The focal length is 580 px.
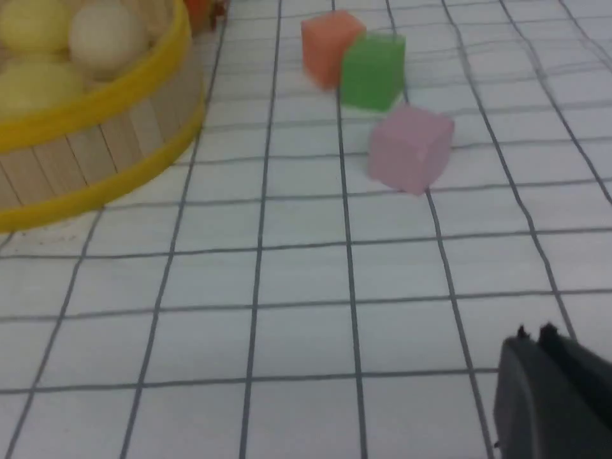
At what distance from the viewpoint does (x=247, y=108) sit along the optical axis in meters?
0.410

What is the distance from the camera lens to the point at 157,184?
355 millimetres

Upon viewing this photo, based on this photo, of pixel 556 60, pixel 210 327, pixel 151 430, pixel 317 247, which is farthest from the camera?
pixel 556 60

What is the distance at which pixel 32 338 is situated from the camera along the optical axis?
27.5 cm

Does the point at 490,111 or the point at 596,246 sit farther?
the point at 490,111

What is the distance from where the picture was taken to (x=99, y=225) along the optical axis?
1.078 feet

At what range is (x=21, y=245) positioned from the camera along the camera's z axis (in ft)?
1.069

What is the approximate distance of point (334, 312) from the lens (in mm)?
270

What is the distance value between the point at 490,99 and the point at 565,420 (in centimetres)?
33.5

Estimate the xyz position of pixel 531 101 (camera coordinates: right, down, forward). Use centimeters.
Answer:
(14.8, -8.4, 38.1)

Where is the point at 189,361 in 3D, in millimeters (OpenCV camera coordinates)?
(-52, 59, 256)

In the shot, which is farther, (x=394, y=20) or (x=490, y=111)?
(x=394, y=20)

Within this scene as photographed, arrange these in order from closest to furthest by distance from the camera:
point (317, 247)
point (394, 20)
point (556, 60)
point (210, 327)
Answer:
point (210, 327) < point (317, 247) < point (556, 60) < point (394, 20)

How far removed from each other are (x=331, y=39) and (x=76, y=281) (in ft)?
0.751

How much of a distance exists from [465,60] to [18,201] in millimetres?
314

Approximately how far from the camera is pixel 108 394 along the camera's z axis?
0.248 metres

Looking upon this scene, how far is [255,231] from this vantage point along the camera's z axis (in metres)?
0.315

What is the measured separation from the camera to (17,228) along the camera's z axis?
0.334 m

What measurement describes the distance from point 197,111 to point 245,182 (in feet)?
0.242

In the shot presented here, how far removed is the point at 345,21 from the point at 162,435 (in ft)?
0.988

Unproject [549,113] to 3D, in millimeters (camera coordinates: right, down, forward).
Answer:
(155, -74, 370)

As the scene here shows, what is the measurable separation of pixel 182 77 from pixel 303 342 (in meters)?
0.192
